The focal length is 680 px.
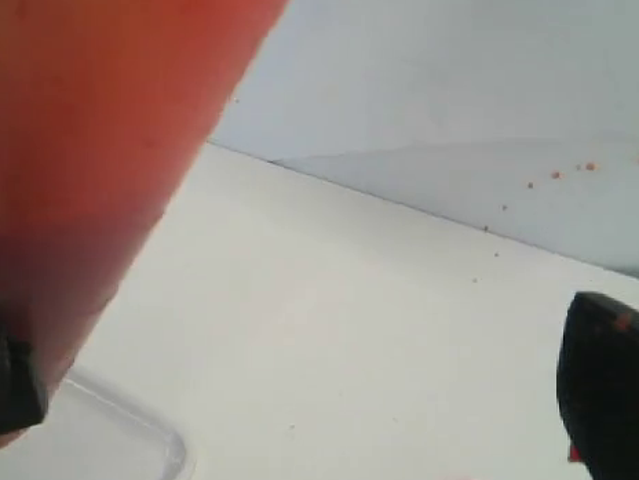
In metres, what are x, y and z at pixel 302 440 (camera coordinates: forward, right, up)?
(0.442, -0.011, -0.126)

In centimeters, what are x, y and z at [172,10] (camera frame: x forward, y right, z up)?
(10.4, -2.3, 3.6)

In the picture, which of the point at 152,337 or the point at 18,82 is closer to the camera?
the point at 18,82

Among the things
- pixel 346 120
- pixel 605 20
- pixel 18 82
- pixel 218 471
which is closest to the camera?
pixel 18 82

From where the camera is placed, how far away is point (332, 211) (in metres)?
0.688

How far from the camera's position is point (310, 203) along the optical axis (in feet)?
2.292

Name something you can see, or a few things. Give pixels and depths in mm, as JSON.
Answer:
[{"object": "bottle", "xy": [66, 102], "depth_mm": 108}]

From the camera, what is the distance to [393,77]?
2.081 ft

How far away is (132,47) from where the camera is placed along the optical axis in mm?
106

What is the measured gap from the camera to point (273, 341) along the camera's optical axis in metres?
0.517

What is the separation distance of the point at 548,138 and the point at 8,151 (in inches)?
21.86

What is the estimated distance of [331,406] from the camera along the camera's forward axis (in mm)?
468

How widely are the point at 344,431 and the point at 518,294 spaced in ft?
0.737

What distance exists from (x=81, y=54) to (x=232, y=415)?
1.240ft

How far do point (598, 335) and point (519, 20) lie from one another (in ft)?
1.621

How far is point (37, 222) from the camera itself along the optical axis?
11.9 cm

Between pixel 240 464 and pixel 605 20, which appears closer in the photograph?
pixel 240 464

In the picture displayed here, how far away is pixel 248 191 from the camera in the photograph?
27.98 inches
